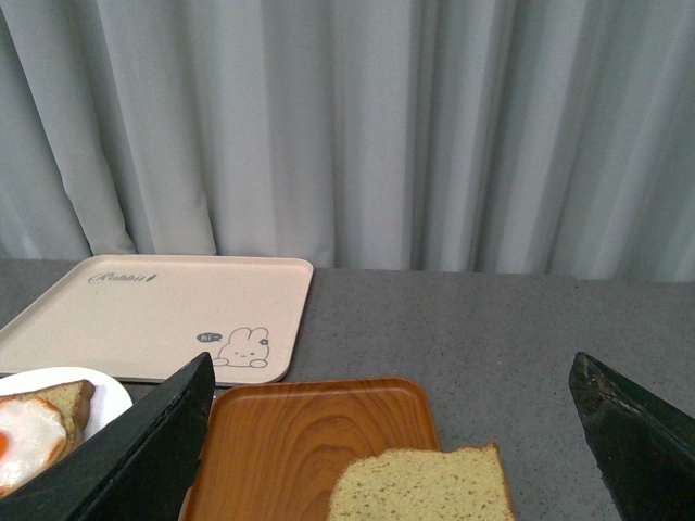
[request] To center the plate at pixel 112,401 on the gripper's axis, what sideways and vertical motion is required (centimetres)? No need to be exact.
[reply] The gripper should go 24 centimetres left and 25 centimetres down.
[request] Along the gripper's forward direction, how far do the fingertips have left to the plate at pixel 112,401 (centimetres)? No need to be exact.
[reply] It's 22 centimetres.
